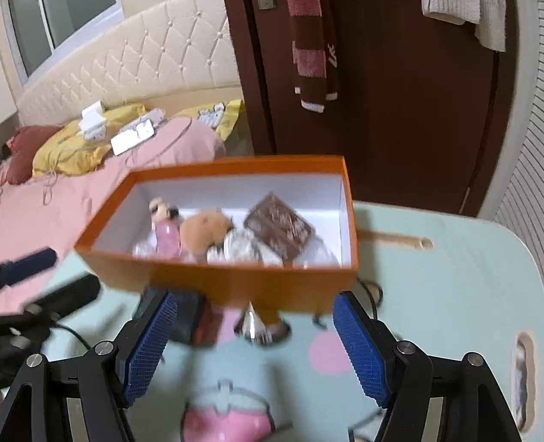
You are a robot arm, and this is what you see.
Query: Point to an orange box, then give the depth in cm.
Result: (237, 282), 16.7cm
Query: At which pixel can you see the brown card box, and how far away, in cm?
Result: (280, 225), 21.6cm
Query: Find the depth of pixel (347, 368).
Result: approx. 15.9cm
